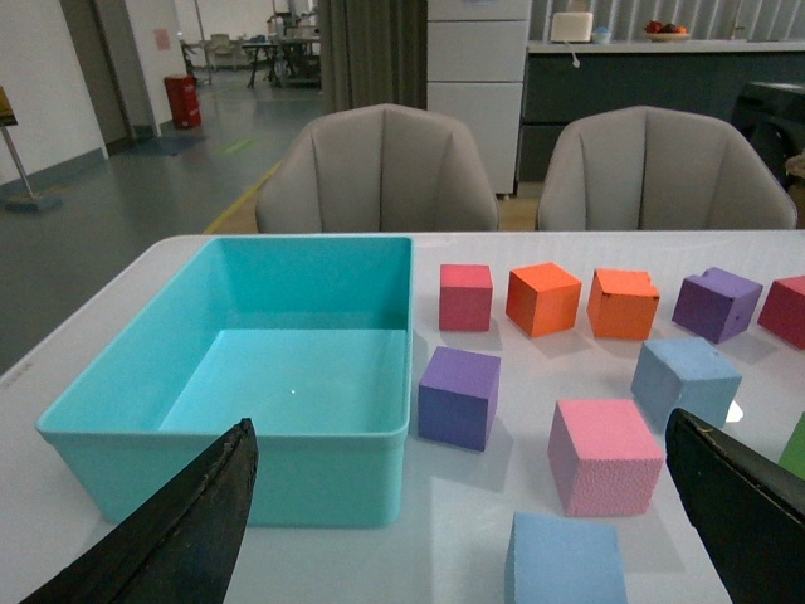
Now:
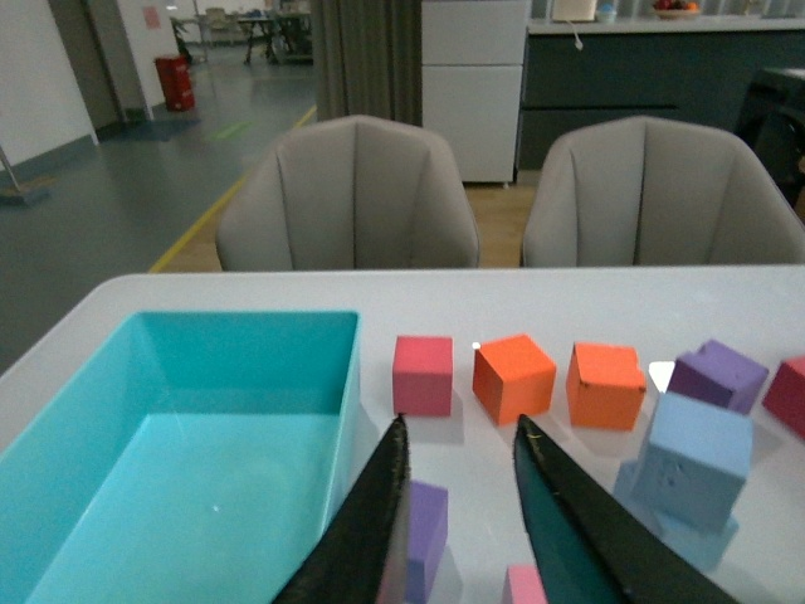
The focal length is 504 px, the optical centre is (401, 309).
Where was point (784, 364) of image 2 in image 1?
[776, 283]
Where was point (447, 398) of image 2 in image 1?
[486, 313]
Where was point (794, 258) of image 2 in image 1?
[783, 225]
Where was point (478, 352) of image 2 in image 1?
[513, 274]
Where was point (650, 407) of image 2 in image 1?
[662, 324]
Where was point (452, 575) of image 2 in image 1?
[503, 435]
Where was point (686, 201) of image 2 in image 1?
[684, 180]
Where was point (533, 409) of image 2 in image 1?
[561, 324]
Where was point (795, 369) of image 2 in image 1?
[786, 285]
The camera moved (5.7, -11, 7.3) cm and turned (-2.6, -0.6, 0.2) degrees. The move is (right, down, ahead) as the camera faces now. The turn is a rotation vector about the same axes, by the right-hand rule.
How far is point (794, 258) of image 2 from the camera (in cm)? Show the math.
In image 1: (783, 225)
Lens distortion: small
Corrected for the turn = (783, 225) rotated by (2.6, 0.6, -0.2) degrees = (794, 199)
Shift in y = 199 - 258 = -59 px
Pixels from centre = 199 - 309 = -110 px
Depth = (focal length * move down - pixels from centre * move ahead) / shift = (504 * (-11) - (-110) * 7.3) / (-59) = (-5544 - (-803)) / (-59) = -4741 / (-59) = 80.4 cm
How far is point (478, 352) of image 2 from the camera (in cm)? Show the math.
In image 1: (513, 274)
Lens distortion: small
Corrected for the turn = (513, 274) rotated by (2.6, 0.6, -0.2) degrees = (519, 250)
Shift in y = 250 - 352 = -102 px
Pixels from centre = 250 - 309 = -59 px
Depth = (focal length * move down - pixels from centre * move ahead) / shift = (504 * (-11) - (-59) * 7.3) / (-102) = (-5544 - (-430.7)) / (-102) = -5113.3 / (-102) = 50.1 cm
